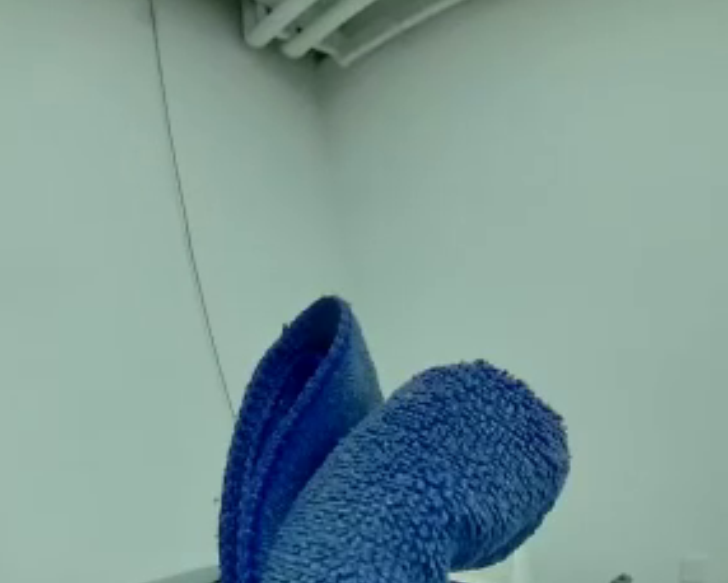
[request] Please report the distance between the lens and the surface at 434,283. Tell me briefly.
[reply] Maybe 5.5 feet.
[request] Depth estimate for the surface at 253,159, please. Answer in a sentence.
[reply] I'd say 5.3 feet.
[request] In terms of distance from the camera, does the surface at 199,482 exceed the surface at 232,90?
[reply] No
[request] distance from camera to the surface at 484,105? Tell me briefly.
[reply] Close to 5.4 feet.
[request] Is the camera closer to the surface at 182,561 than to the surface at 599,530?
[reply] Yes
